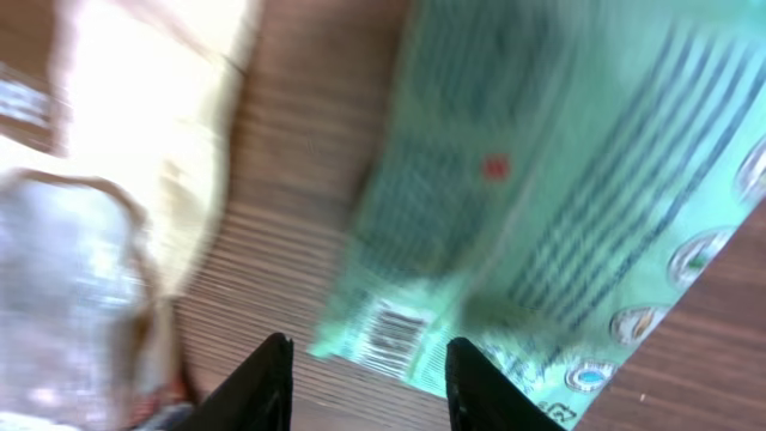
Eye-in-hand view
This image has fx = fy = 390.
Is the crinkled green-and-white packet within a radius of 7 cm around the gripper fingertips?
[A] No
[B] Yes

[B] Yes

